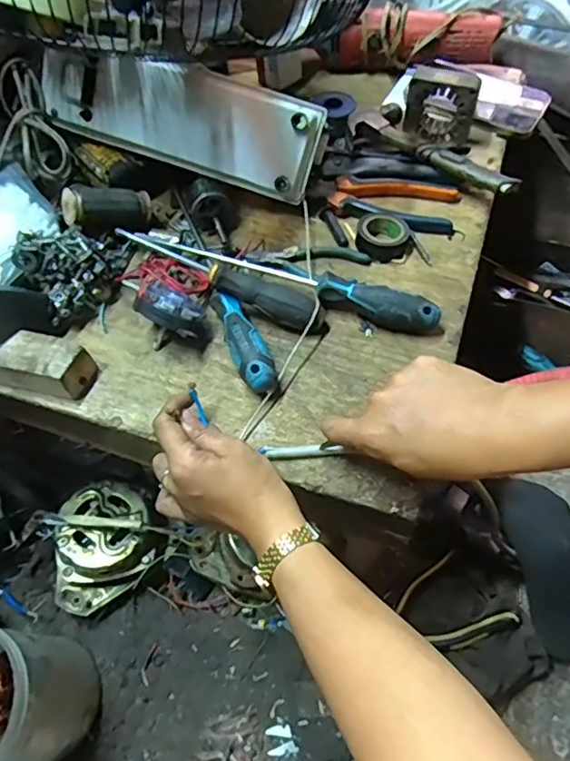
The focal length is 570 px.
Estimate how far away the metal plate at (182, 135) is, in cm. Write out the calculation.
Opposite edges: (42, 67), (315, 157)
Actual size across the line of sight ≈ 28.8 cm
Size in pixels = √((315 − 42)² + (157 − 67)²) = 287 px
Depth = focal length × actual size / size in pixels = 570 × 28.8 / 287 = 57.2 cm
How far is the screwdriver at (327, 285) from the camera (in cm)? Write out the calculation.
Opposite edges: (118, 234), (442, 316)
Actual size across the line of sight ≈ 32.0 cm
Size in pixels = √((442 − 118)² + (316 − 234)²) = 334 px
Depth = focal length × actual size / size in pixels = 570 × 32.0 / 334 = 54.6 cm
